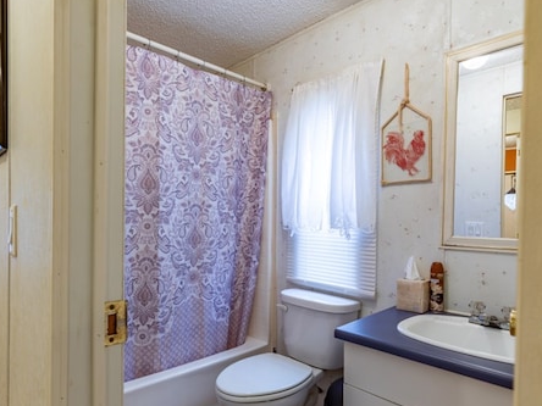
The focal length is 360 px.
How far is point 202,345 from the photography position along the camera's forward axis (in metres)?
1.96

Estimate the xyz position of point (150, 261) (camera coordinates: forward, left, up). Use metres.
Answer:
(1.74, 0.61, -0.30)

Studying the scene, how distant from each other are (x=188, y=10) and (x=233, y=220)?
1.14 metres

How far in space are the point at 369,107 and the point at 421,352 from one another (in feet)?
3.79

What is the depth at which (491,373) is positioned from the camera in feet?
3.14

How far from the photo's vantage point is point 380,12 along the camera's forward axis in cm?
179

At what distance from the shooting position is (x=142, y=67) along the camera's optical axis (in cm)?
173

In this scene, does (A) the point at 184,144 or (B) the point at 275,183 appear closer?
(A) the point at 184,144

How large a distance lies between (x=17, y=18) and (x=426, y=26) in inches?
60.5

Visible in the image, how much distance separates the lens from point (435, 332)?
4.61 ft

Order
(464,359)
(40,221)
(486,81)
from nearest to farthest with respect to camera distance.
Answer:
1. (40,221)
2. (464,359)
3. (486,81)

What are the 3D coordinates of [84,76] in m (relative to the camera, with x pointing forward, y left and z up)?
(0.64, 0.33, 0.23)

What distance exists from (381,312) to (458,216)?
1.69 ft

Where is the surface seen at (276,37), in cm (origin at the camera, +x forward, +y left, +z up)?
(219, -3, 98)

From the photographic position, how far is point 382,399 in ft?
3.92

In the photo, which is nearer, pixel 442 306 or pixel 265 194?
pixel 442 306

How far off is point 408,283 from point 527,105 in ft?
4.64

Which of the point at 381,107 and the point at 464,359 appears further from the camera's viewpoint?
the point at 381,107

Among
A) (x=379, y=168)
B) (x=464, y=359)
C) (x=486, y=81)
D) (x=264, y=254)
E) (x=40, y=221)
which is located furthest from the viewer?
(x=264, y=254)

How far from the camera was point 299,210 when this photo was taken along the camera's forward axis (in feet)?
6.65

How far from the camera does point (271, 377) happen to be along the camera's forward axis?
158 cm

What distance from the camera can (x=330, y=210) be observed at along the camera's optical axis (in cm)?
188

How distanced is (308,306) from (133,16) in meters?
1.80
